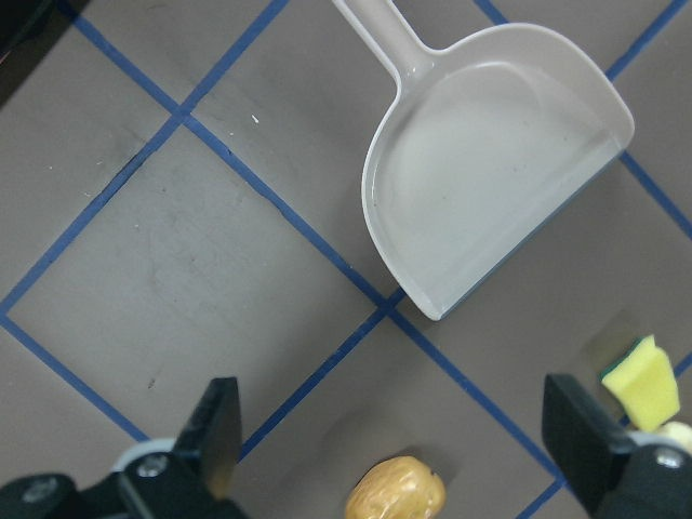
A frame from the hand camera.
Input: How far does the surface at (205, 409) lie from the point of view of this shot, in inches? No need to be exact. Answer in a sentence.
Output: The camera is separated from the surface at (205, 409) by 5 in.
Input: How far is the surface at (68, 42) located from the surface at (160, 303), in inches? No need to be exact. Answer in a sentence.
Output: The Euclidean distance from the surface at (68, 42) to the surface at (160, 303) measures 9 in.
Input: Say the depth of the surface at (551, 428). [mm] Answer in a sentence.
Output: The surface at (551, 428) has a depth from the camera of 138 mm.
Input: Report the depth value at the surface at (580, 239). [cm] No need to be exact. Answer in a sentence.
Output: Along the camera's viewing axis, the surface at (580, 239) is 45 cm out.
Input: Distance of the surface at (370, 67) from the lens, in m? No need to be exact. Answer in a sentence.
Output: The range from the camera to the surface at (370, 67) is 0.42 m.
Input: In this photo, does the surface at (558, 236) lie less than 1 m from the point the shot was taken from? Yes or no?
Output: Yes
